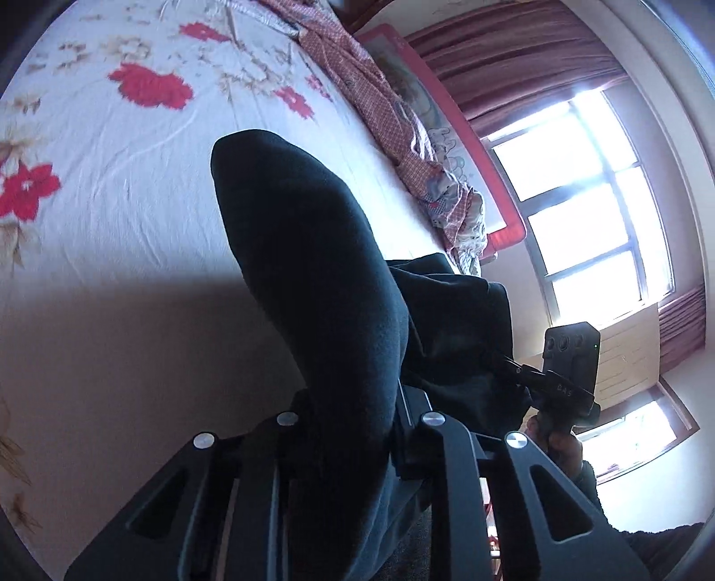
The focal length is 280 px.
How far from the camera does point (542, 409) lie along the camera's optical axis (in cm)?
20.0

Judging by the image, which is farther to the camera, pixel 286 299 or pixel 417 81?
pixel 417 81

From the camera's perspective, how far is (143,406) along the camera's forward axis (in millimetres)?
114

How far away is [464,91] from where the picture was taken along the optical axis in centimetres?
168.6

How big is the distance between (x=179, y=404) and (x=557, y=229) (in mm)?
2495

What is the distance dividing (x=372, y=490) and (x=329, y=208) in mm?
93

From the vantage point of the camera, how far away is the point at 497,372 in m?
0.222

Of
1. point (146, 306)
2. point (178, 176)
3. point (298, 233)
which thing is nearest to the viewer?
point (298, 233)

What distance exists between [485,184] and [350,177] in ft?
3.908

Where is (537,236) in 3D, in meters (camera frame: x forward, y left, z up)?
(1.878, -1.500, 0.532)

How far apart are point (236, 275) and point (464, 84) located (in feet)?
8.318

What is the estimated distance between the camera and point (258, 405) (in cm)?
18.3

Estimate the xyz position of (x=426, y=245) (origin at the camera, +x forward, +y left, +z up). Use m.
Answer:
(0.779, -0.206, 0.162)

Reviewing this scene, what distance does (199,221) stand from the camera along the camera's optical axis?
0.628ft

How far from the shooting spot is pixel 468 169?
1.358 metres

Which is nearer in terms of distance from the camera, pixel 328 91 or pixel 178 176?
pixel 178 176

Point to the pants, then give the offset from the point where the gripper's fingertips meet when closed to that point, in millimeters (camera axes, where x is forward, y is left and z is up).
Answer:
(312, 277), offset (-47, 13, 42)

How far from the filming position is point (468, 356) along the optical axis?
0.219 m
